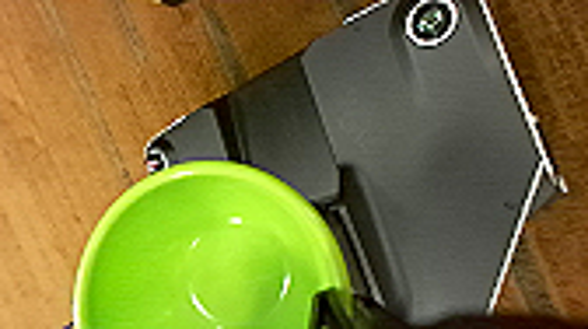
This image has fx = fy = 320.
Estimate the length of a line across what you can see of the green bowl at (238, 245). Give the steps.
Actual size ≈ 11.8 cm
Opposite edges: (85, 245), (337, 245)
Apparent size = 337 - 85 = 252 px
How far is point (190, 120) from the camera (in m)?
0.605
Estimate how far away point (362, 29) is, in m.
0.416
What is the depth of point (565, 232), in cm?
59.5
